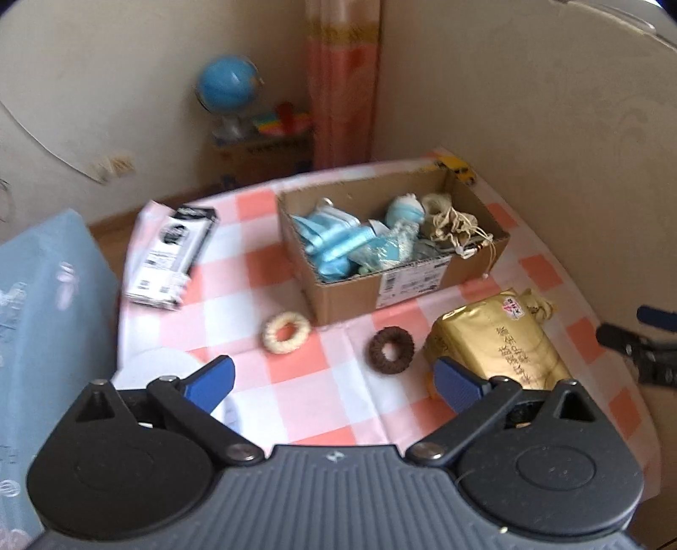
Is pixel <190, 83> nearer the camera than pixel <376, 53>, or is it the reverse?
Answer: Pixel <376, 53>
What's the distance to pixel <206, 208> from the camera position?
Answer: 0.388 meters
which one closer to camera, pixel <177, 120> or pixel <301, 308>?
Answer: Pixel <301, 308>
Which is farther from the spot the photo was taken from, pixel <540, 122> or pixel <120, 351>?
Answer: Pixel <540, 122>
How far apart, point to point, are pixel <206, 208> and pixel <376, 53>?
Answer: 0.636 meters
